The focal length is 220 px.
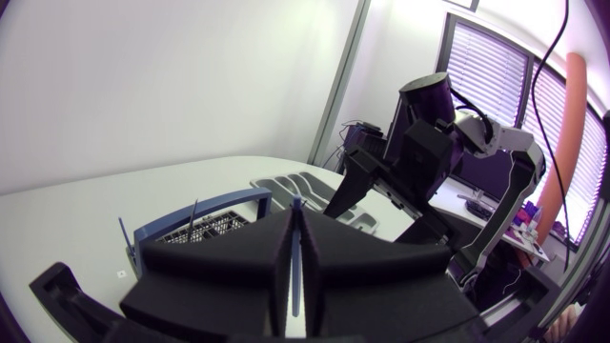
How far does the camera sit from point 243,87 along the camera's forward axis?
72.2cm

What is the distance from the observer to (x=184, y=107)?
0.65 m

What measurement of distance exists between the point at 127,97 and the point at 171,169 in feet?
1.04

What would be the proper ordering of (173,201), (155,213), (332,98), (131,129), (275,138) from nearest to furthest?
(155,213) < (173,201) < (131,129) < (332,98) < (275,138)

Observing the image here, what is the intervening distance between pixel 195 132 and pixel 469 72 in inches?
55.41

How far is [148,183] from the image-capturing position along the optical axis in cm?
57.0

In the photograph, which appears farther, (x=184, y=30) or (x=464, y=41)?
(x=464, y=41)

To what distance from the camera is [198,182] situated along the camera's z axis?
623 mm

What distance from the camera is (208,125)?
28.47 inches

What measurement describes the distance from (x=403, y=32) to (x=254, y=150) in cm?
100.5

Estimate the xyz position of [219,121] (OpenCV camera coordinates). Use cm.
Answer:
(-27.4, -12.2, 73.5)

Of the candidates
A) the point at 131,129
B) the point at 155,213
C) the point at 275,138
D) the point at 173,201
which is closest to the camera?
the point at 155,213

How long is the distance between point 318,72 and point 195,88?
48.0 centimetres

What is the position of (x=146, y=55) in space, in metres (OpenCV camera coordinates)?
(-0.453, -0.302, 0.487)

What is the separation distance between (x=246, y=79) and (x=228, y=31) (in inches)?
7.49

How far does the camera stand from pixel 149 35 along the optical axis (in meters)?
0.46

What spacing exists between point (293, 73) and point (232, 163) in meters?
0.42

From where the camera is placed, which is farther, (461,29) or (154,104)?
(461,29)

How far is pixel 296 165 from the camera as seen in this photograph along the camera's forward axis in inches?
34.94

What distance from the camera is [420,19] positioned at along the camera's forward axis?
884mm

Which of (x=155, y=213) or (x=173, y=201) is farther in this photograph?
(x=173, y=201)

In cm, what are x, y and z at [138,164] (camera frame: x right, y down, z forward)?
(-53.5, 3.0, 59.4)

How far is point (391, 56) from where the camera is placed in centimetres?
100.5
